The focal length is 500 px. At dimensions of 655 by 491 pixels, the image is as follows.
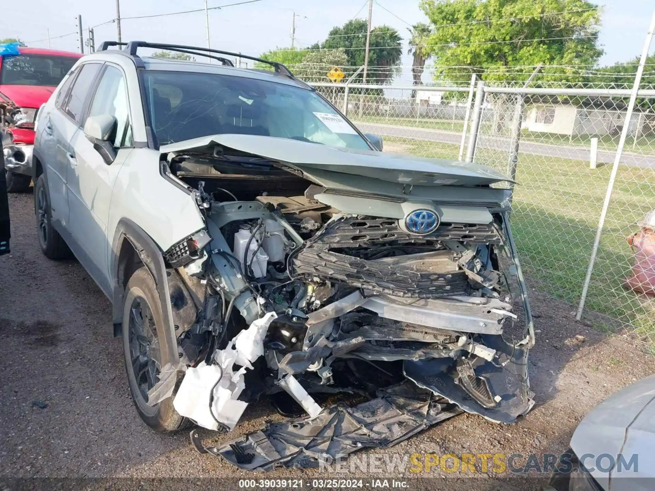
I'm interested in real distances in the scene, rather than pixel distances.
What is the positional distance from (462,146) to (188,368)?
5.13 m

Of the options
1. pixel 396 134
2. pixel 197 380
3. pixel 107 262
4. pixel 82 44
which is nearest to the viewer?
pixel 197 380

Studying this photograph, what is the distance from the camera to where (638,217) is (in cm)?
941

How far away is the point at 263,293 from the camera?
2490mm

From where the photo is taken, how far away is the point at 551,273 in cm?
603

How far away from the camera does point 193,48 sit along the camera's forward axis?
4.26m

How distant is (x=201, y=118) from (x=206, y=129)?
0.11m

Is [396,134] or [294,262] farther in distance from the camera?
[396,134]

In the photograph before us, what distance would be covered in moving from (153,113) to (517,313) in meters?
2.69

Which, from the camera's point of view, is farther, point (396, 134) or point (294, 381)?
point (396, 134)

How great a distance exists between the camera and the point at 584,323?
4.88 m

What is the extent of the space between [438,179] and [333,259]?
69cm

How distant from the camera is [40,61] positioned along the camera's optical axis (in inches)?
328

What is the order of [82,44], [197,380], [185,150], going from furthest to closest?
[82,44] → [185,150] → [197,380]

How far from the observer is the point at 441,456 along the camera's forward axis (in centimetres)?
286

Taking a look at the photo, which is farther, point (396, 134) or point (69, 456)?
point (396, 134)

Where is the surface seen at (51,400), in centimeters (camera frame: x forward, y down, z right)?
(303, 94, -167)

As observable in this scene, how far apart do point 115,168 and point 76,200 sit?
0.89 m

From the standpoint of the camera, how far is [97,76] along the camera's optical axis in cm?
406

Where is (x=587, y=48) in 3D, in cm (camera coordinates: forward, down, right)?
(3166, -1241, 1640)

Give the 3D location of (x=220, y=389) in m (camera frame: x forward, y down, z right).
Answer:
(2.22, 0.64, -0.47)

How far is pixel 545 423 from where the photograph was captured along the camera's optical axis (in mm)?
3287

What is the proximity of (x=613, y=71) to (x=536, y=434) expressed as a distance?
107 ft
